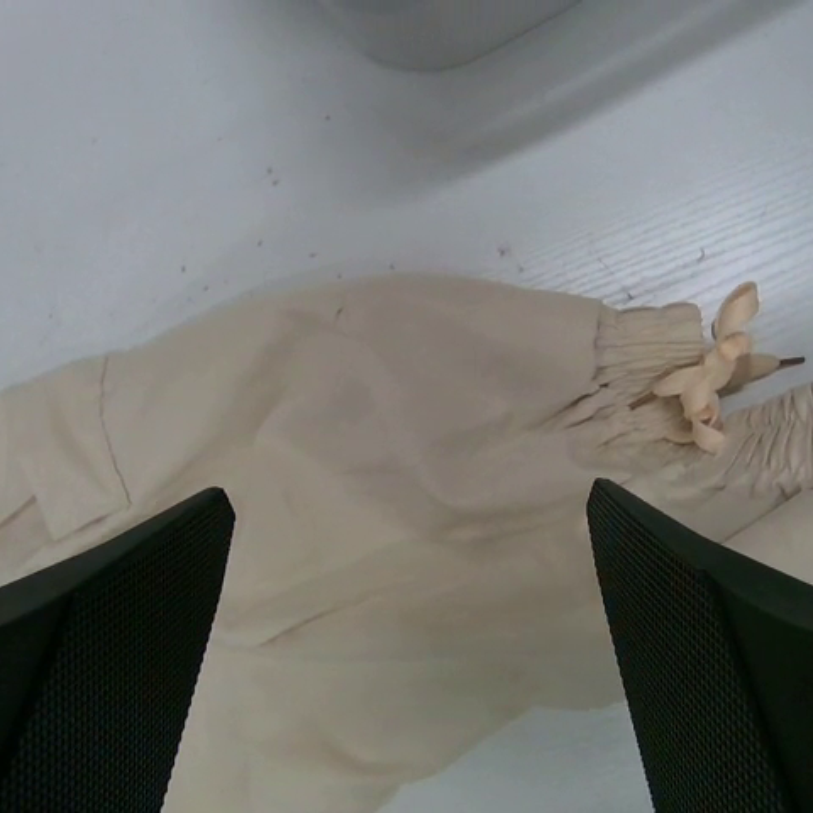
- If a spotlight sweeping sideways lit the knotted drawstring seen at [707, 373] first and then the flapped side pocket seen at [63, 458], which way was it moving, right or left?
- Left
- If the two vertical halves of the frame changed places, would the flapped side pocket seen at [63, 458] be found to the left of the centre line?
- No
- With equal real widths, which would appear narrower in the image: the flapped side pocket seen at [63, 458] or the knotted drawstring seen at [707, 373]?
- The flapped side pocket
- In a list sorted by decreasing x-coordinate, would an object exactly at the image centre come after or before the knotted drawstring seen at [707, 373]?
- After
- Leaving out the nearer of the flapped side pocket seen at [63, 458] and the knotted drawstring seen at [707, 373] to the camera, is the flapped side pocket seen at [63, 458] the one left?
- Yes
